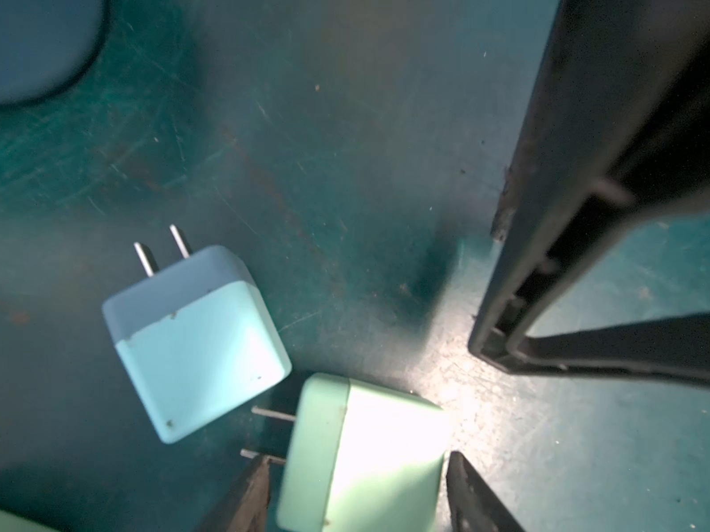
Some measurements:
distance camera the light blue plug near (x=196, y=350)
Report lengths in cm.
Answer:
8.3 centimetres
Judging from the image, how far is the point at (x=465, y=367) from the point at (x=244, y=260)? Report lengths in cm.
Answer:
9.2 centimetres
Need depth of the point at (x=96, y=434) from the camera. Report lengths in cm.
Answer:
10.1 centimetres
Which is further into the scene, the point at (x=200, y=386) or the point at (x=333, y=223)?
Answer:
the point at (x=333, y=223)
what is distance of the point at (x=72, y=364) to the camera
Report lengths in cm.
Answer:
10.5 centimetres
What distance is the point at (x=465, y=367) from the camera at? Report lengths in cm.
Answer:
11.1 centimetres
Estimate the camera's range to the point at (x=244, y=260). Report lengths in cm.
Answer:
11.4 centimetres
If I'm looking through this camera, how far away is the point at (x=559, y=454)? Report lengths in cm.
Answer:
10.7 centimetres
